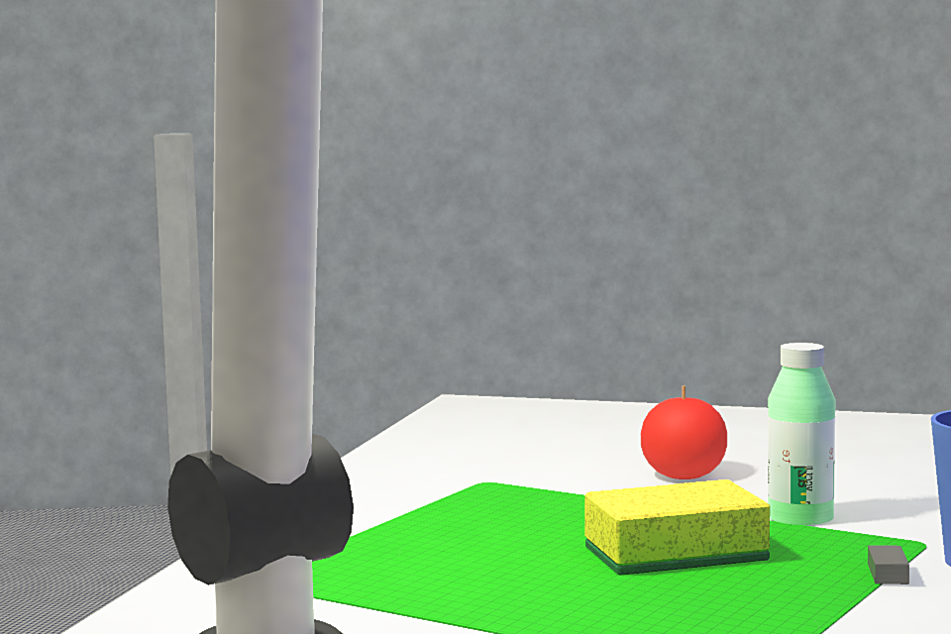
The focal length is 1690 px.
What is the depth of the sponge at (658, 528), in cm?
112.4
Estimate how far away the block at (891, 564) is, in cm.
105.6
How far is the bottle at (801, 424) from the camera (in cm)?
120.4
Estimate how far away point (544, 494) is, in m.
1.291
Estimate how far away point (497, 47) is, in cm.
445.1
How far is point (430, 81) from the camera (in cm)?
445.5
